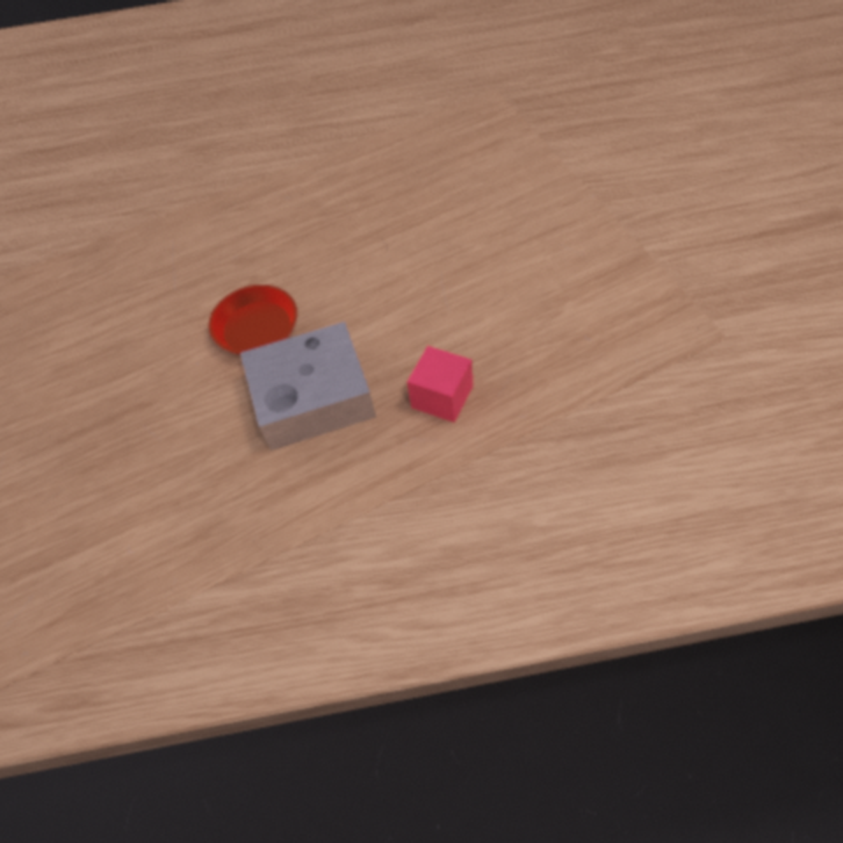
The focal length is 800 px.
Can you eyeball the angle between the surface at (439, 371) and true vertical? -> 90 degrees
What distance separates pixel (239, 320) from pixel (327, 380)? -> 0.130 metres
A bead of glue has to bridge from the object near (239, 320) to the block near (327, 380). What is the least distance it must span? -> 0.011 metres
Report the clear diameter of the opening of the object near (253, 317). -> 0.069 metres
